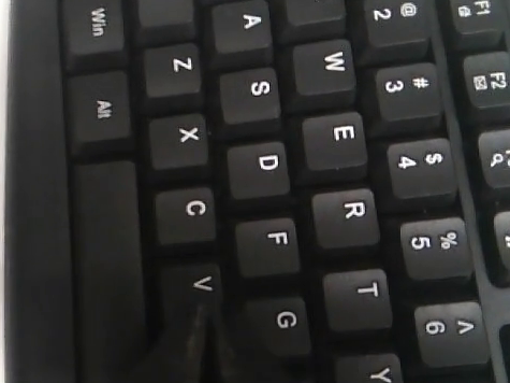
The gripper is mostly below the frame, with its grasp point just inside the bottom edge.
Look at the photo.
The sideways and vertical offset from the gripper's axis to the keyboard near x=308, y=157 is 24 mm to the right and 44 mm up.
The distance from the camera to the keyboard near x=308, y=157 is 127 mm.
